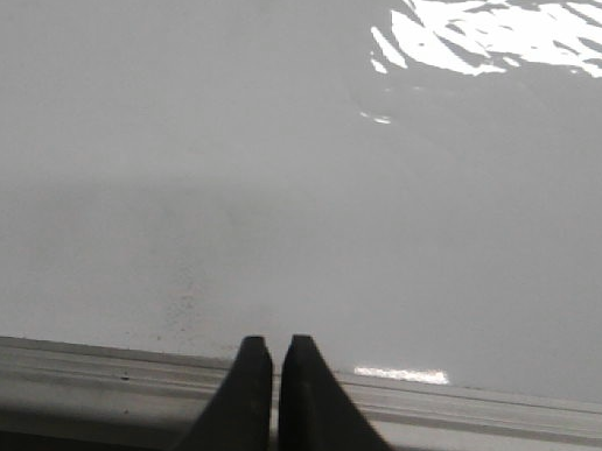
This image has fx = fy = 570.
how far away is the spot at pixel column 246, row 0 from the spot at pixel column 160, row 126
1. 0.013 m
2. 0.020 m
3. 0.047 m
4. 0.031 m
3
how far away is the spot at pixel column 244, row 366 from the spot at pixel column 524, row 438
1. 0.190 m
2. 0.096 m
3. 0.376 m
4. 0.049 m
2
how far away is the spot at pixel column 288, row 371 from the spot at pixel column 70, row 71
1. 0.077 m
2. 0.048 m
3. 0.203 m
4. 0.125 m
4
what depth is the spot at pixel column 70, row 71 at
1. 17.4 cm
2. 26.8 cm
1
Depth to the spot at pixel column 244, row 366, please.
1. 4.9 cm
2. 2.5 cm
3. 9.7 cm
3
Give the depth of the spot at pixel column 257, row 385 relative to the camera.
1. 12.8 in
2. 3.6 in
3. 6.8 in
2
